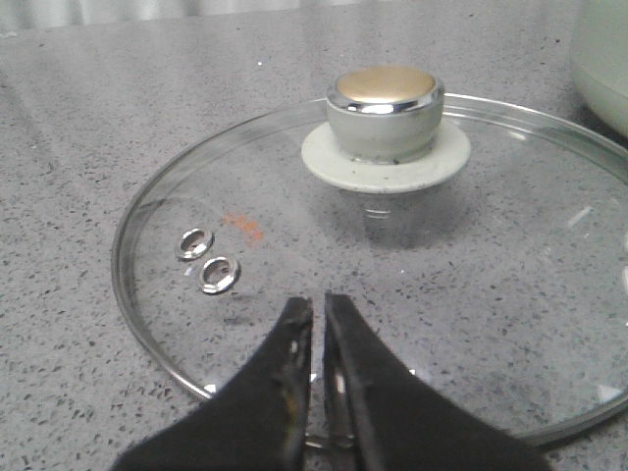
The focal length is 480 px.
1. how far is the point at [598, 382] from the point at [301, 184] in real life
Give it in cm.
Around 15.6 centimeters.
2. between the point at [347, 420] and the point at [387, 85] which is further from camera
The point at [387, 85].
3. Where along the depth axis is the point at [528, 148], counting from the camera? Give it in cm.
Around 26.7 centimeters.
